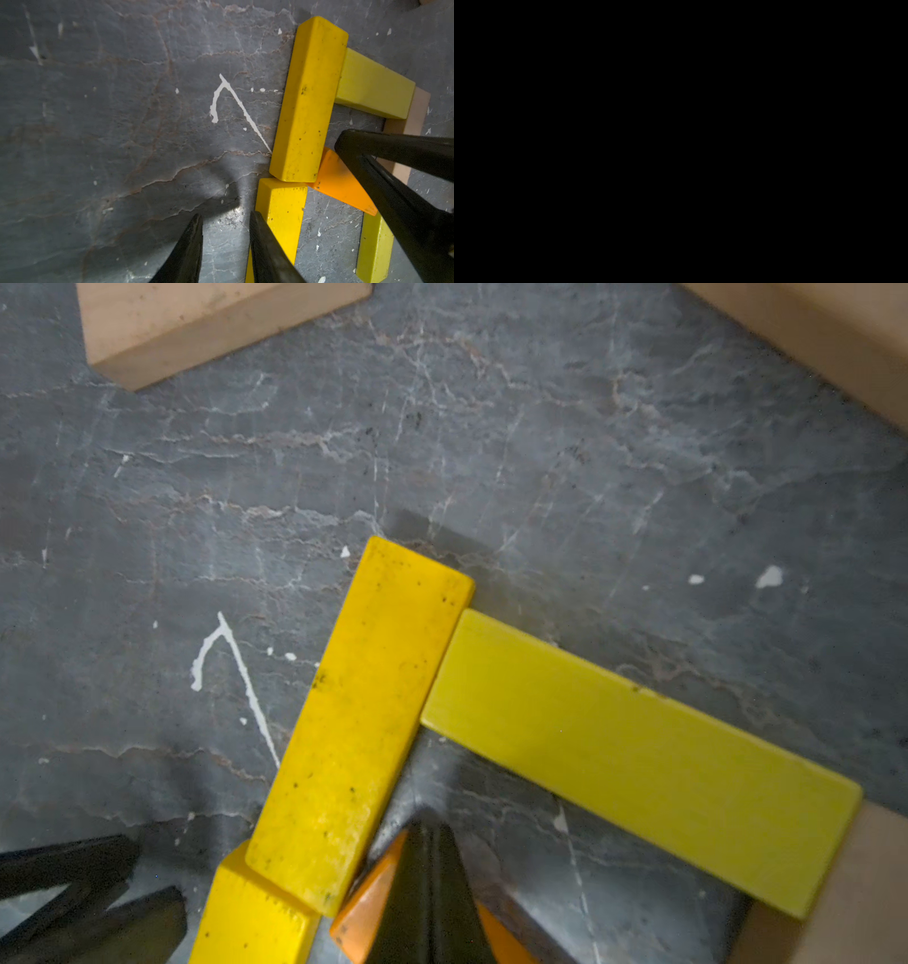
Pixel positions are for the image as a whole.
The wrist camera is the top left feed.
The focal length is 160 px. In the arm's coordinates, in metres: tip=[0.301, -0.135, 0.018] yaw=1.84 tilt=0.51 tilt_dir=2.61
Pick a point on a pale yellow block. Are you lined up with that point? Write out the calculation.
Pale yellow block: pixel (373, 88)
Spot straight below the gripper: (222, 218)
Gap right in the picture ~ 0.107 m
Gap up in the picture ~ 0.078 m
Picture right, in the arm's axes = (cos(yaw), sin(yaw)) = (cos(1.84), sin(1.84)) = (-0.266, 0.964)
Picture up, in the arm's axes = (-sin(yaw), cos(yaw)) = (-0.964, -0.266)
Move = gap right * picture right + gap up * picture up = 0.107 * (-0.266, 0.964) + 0.078 * (-0.964, -0.266) = (-0.104, 0.082) m
Goal = tip + move = (0.301, -0.135) + (-0.104, 0.082) = (0.197, -0.053) m
Distance to move = sqrt((-0.104)**2 + 0.082**2) = 0.132 m
Lined up (within 0.02 m)? 0.132 >= 0.02, so no
